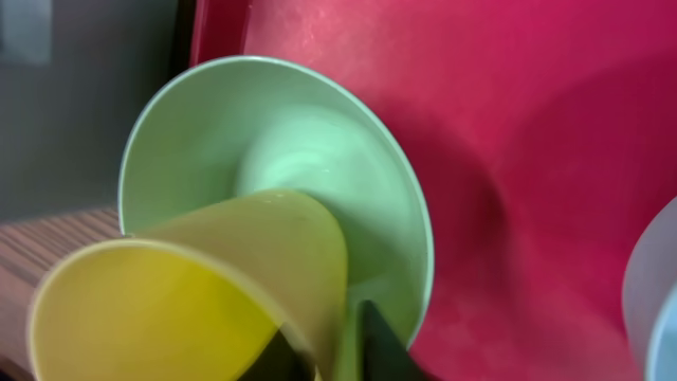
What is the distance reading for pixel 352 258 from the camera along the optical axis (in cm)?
14.4

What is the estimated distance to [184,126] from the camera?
4.98 inches

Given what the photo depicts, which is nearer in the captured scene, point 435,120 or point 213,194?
point 435,120

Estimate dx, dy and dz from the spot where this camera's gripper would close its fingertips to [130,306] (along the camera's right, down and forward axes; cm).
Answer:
(-6.1, 0.0, 0.8)

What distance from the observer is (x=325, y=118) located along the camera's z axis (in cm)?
13.5

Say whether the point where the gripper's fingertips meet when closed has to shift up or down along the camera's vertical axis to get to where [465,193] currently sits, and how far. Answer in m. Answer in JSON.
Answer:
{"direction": "up", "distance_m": 0.033}

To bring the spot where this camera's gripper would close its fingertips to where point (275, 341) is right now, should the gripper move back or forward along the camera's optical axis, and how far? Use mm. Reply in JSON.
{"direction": "back", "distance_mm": 27}

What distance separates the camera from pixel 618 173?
0.113m

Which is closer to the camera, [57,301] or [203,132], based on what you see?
[57,301]

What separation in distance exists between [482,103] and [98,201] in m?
0.178

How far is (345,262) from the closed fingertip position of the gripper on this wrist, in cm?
4.0

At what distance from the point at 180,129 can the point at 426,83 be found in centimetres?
9.4

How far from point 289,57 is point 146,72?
0.230 ft

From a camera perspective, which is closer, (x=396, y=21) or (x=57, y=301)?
(x=57, y=301)

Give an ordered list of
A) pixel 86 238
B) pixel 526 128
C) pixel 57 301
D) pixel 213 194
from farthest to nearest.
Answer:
1. pixel 86 238
2. pixel 213 194
3. pixel 526 128
4. pixel 57 301

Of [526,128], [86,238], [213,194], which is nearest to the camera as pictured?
[526,128]

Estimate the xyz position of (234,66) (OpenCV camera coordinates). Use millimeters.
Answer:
(-32, -39, 107)

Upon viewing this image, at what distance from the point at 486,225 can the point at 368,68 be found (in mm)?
76

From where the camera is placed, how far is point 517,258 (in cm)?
12.9

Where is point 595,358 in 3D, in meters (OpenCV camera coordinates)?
(0.096, 0.062, 0.125)

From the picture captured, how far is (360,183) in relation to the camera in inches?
5.47

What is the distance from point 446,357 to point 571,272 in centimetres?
6.1

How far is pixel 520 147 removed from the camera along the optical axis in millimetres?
122

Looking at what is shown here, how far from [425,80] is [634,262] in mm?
93

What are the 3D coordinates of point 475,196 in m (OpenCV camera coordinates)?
(0.053, 0.003, 0.131)

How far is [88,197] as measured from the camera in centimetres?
16.1

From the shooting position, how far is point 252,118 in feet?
0.448
